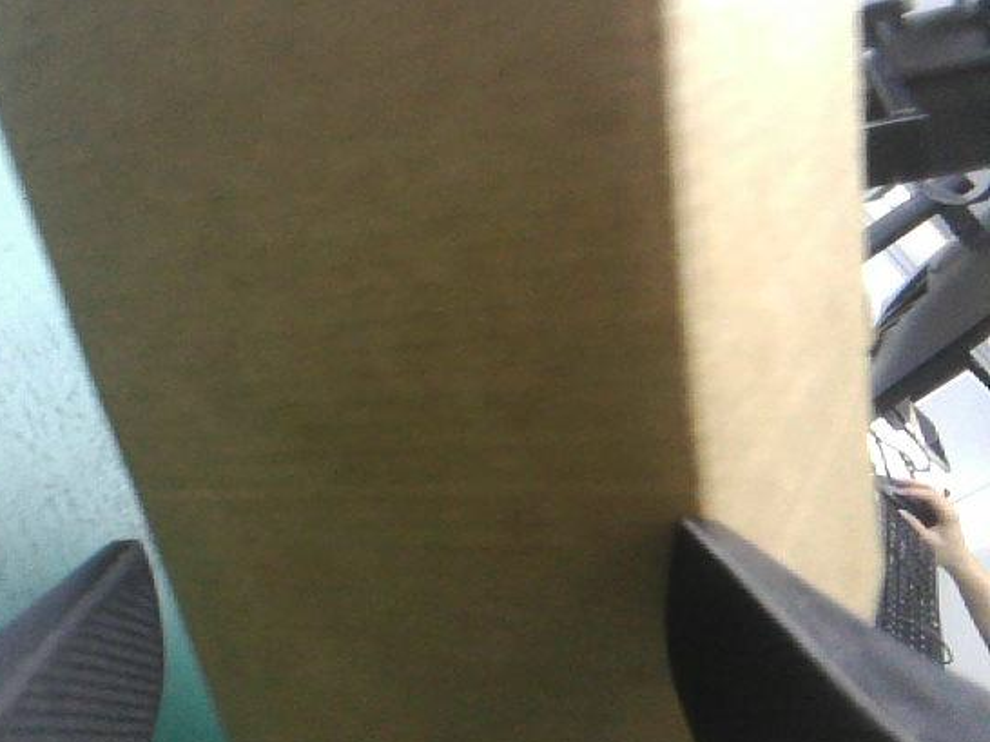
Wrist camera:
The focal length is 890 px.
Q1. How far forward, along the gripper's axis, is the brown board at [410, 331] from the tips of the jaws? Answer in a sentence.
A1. Projected onto the approach axis, the distance from the fingertips to the brown board at [410, 331] comes to 12 mm.

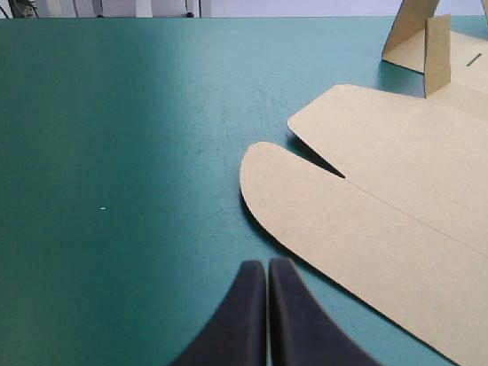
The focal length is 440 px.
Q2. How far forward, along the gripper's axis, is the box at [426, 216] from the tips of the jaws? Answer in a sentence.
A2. Projected onto the approach axis, the distance from the fingertips to the box at [426, 216] comes to 251 mm.

